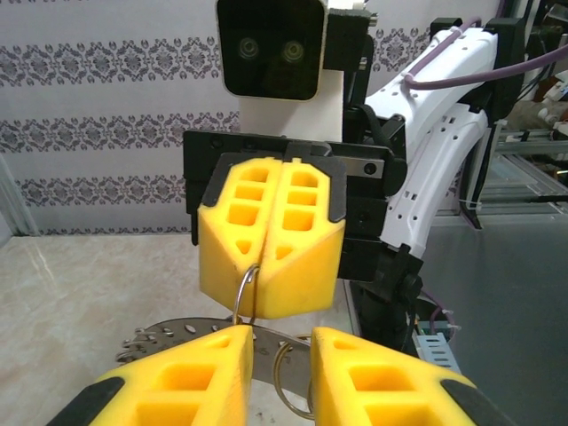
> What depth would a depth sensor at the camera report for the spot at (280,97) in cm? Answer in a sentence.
The distance from the camera to the spot at (280,97) is 15.3 cm.
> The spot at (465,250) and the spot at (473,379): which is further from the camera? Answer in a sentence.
Between the spot at (465,250) and the spot at (473,379), the greater distance from the camera belongs to the spot at (465,250).
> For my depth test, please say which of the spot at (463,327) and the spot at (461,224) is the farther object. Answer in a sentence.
Comparing the spot at (461,224) and the spot at (463,327), the more distant object is the spot at (461,224).
